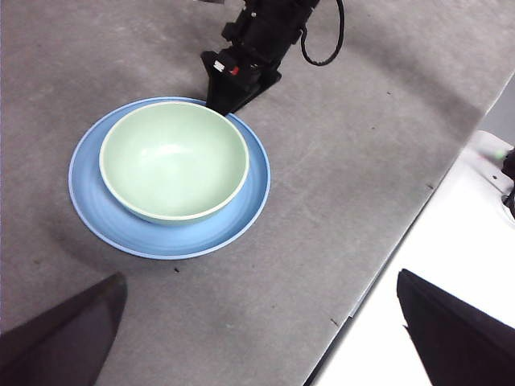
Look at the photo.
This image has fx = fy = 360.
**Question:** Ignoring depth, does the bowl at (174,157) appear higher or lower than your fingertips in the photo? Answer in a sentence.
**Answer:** In the photo, the bowl at (174,157) appears higher than the fingertips.

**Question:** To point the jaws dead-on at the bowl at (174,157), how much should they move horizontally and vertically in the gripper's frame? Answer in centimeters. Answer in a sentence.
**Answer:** The alignment correction needed for the bowl at (174,157) in the end effector's frame is 10.0 centimeters left and 3.3 centimeters down.

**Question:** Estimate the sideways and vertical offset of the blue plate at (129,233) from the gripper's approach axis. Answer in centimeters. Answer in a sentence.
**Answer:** The in-plane displacement from the gripper axis to the blue plate at (129,233) amounts to 13.1 centimeters left and 9.0 centimeters down.

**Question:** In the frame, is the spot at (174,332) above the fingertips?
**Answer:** No.

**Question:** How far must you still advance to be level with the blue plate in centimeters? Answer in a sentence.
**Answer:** Moving straight along its axis, the tool tip reaches the level of the blue plate after 21.4 centimeters.

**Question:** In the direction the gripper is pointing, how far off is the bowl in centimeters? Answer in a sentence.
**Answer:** To be level with the bowl, the gripper must still advance 29.0 centimeters.

